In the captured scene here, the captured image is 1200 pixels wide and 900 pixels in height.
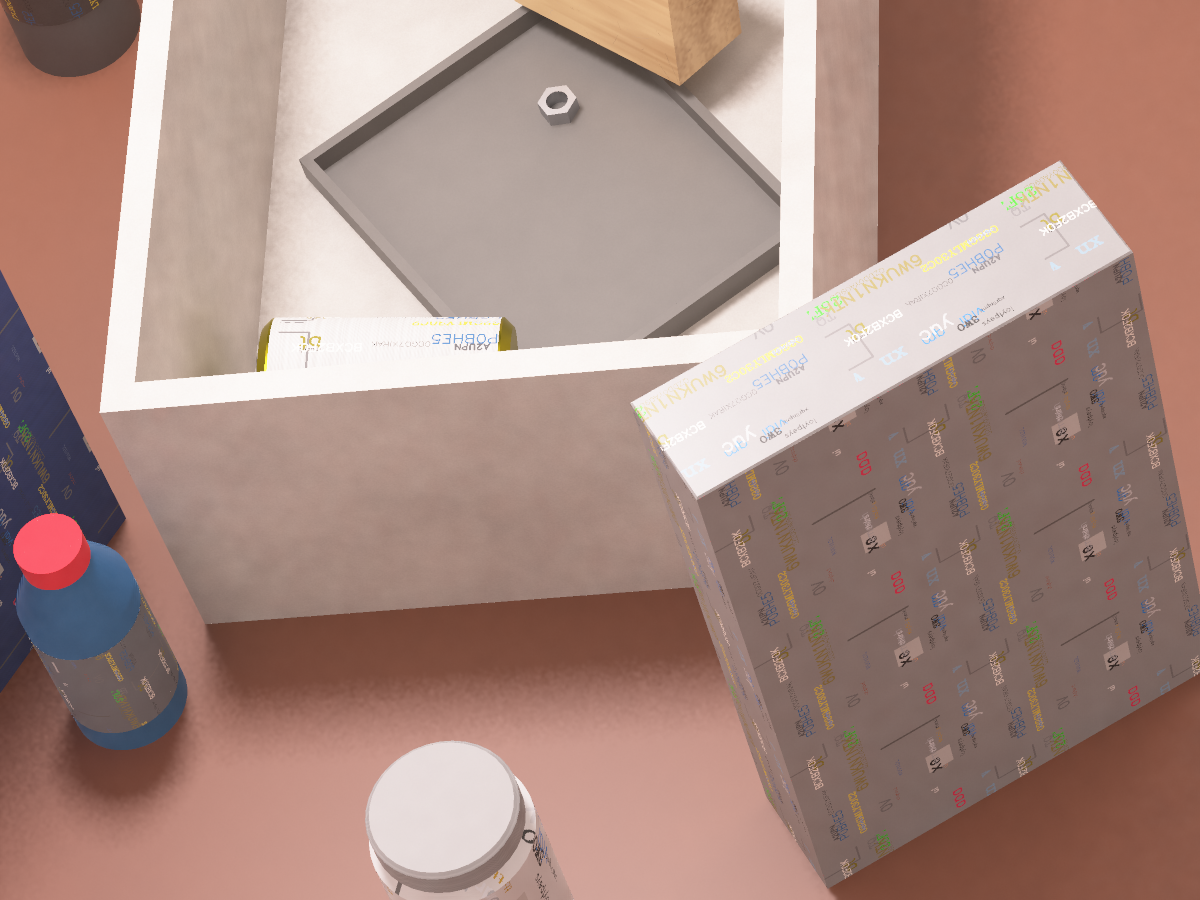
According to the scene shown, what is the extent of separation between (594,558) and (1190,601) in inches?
10.51

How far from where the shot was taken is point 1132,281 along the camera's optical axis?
6.400 feet

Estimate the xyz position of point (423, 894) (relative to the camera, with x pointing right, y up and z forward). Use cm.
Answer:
(-6.9, -17.5, 204.2)

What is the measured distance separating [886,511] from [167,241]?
40.5 cm

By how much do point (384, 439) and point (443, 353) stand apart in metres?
0.090

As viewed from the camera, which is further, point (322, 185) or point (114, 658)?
point (322, 185)

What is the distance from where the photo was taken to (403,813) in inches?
80.49

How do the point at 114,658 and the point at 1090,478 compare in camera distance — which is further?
the point at 114,658

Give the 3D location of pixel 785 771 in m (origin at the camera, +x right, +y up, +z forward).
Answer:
(0.075, -0.129, 2.088)

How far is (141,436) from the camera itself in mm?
2173

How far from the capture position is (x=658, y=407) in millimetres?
1940

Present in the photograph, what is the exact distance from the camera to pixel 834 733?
2.077 m

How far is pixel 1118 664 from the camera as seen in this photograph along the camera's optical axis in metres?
2.145

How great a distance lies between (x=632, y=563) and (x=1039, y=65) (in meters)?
0.322

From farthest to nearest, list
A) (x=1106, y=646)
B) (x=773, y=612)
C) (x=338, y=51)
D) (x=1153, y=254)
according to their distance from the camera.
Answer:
(x=338, y=51)
(x=1153, y=254)
(x=1106, y=646)
(x=773, y=612)

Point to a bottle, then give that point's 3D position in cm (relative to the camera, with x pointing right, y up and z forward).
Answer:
(96, 635), at (-21.3, -7.8, 219.5)

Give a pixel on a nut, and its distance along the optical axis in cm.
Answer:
(558, 97), 240.9 cm

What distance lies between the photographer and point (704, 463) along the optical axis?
1.922 metres

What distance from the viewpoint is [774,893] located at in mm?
2165
